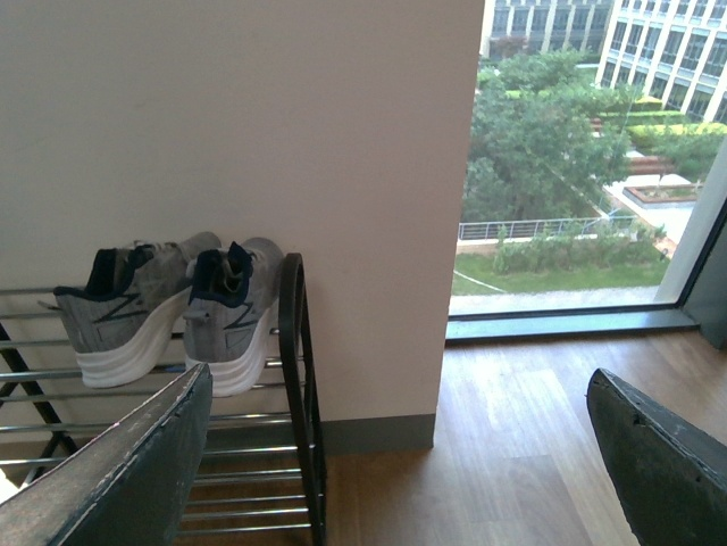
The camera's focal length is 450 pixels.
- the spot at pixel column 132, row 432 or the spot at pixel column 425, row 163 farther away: spot at pixel column 425, row 163
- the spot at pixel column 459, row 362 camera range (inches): 49
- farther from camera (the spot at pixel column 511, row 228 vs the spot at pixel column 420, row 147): spot at pixel column 511, row 228
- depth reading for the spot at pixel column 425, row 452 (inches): 40
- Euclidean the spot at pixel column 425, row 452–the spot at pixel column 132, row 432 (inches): 40
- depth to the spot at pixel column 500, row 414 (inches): 43
